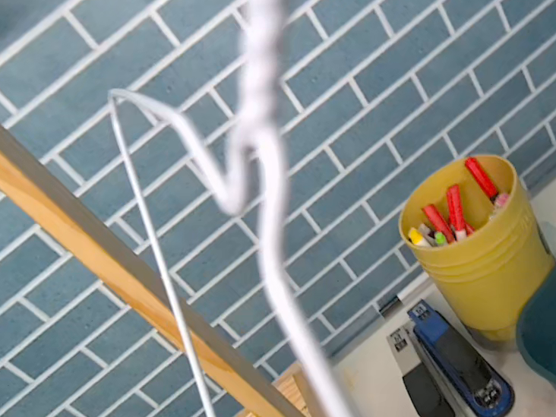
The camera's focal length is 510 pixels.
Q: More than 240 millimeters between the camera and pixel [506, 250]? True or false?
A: true
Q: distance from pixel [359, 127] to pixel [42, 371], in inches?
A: 16.6 inches
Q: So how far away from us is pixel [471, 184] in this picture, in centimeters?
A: 48.2 centimeters
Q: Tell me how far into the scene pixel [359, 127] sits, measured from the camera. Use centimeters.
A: 58.2 centimeters
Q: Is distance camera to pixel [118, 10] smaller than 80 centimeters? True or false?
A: true
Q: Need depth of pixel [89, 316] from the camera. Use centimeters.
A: 59.0 centimeters
